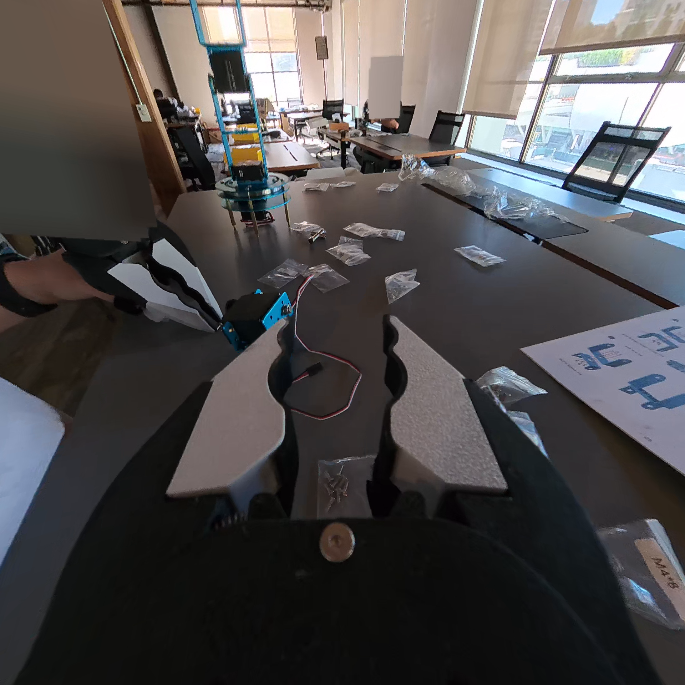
| closest between the surface at 544,387 and the surface at 591,50 | the surface at 544,387 |
| the surface at 156,498 distance from lens | 6.1 cm |
| the surface at 637,203 camera distance | 268.7 cm |
| the surface at 126,310 distance from lens | 29.9 cm |
| line length the surface at 544,387 to the surface at 591,50 | 449.9 cm |
